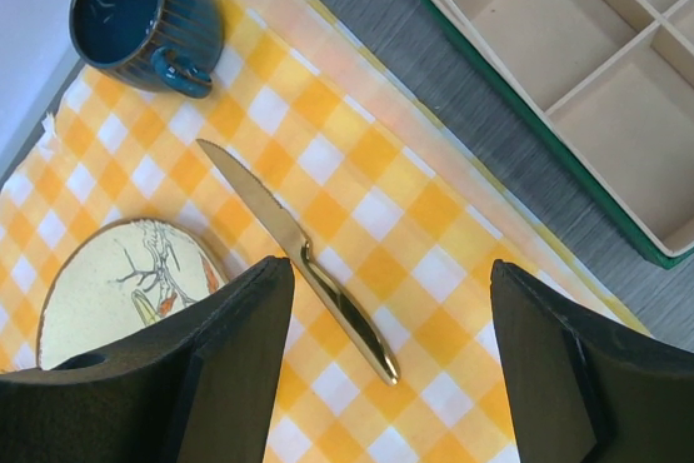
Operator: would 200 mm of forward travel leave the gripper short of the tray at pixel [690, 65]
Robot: no
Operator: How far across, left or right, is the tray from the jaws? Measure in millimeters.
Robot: My estimate is 141 mm right.
